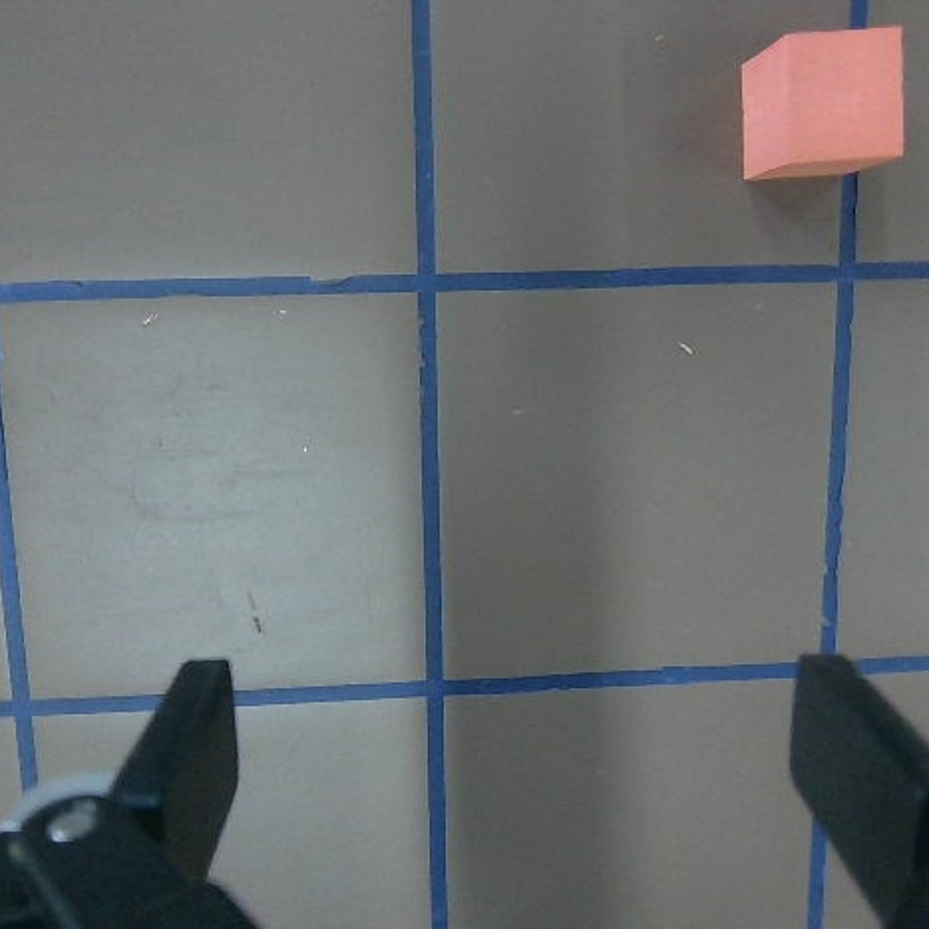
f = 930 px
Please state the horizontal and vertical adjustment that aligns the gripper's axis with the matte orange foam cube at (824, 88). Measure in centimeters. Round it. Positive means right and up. +17, +15
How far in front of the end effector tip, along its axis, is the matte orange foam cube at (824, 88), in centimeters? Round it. 33
